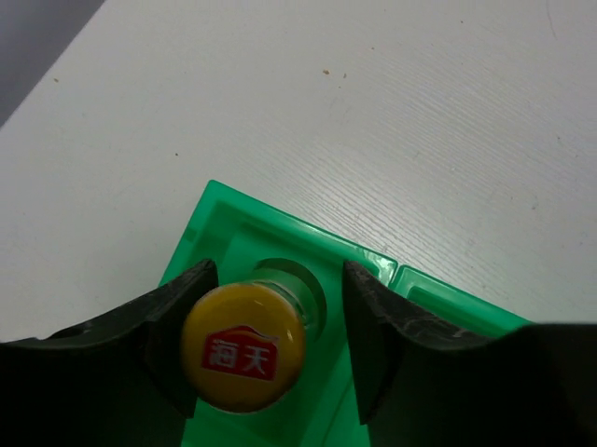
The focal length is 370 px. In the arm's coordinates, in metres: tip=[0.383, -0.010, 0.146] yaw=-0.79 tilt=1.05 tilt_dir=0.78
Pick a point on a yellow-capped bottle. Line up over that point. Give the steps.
Yellow-capped bottle: at (247, 332)
Going straight down, the gripper lands at: (286, 277)
Offset right in the picture ~ -0.004 m
Offset up in the picture ~ -0.020 m
Picture right, in the arm's axes = (cos(yaw), sin(yaw)) = (cos(-0.79), sin(-0.79)) = (0.704, -0.710)
Picture up, in the arm's axes = (-sin(yaw), cos(yaw)) = (0.710, 0.704)
Move = offset right * picture right + offset up * picture up = -0.004 * (0.704, -0.710) + (-0.020) * (0.710, 0.704) = (-0.017, -0.011) m
Target = tip + move = (0.383, -0.010) + (-0.017, -0.011) = (0.366, -0.021) m
Distance to move = sqrt((-0.017)**2 + (-0.011)**2) = 0.02025 m
Lined up before the move (within 0.02 m)? 0.02025 >= 0.02, so no
